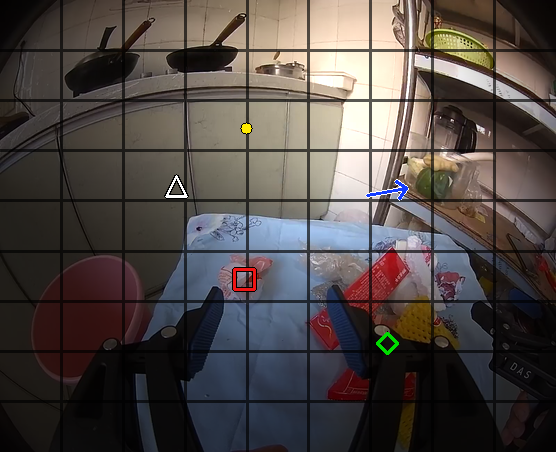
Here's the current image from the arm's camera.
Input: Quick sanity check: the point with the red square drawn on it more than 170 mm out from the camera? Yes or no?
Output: yes
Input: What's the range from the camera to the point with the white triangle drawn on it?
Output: 615 mm
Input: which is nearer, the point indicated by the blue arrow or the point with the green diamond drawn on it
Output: the point with the green diamond drawn on it
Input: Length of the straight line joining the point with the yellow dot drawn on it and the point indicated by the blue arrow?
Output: 545 mm
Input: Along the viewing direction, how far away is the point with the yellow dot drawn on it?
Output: 668 mm
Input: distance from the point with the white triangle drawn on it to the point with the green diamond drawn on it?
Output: 686 mm
